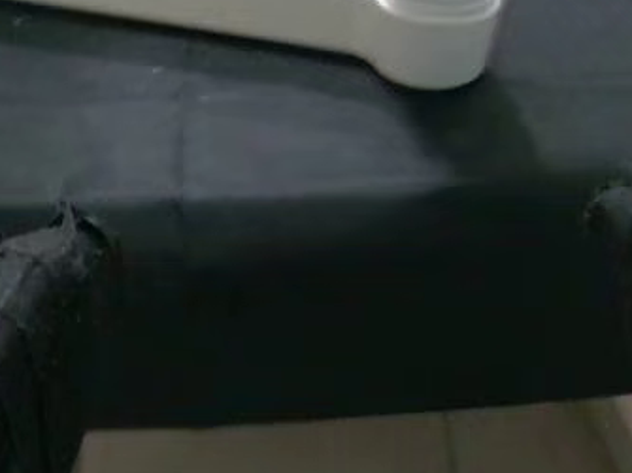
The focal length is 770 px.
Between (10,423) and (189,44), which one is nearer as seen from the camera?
(10,423)

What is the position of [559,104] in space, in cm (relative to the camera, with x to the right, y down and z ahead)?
(8.1, -4.4, 25.6)

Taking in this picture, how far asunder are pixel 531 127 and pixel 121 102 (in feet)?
0.439

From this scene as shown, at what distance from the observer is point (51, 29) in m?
0.285

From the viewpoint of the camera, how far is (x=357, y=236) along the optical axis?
0.220 meters

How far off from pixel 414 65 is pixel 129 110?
0.312 ft

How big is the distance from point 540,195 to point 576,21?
0.107 meters

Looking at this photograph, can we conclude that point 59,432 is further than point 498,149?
No

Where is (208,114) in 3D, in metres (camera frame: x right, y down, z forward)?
(-0.035, -0.040, 0.249)

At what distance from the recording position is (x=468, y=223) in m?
0.223

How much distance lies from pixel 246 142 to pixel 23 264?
0.160 m

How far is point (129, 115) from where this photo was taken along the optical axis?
248 millimetres

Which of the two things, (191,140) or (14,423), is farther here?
(191,140)

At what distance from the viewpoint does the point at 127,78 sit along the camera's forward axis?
0.263m

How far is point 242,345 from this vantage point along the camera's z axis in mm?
224

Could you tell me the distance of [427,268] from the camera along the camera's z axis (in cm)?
22.3

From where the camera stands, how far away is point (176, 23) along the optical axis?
10.96 inches

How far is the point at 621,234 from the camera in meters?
0.100

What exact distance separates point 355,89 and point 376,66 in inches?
0.50

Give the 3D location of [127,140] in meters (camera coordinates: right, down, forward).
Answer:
(-0.059, -0.030, 0.239)

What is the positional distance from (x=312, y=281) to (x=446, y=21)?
94mm
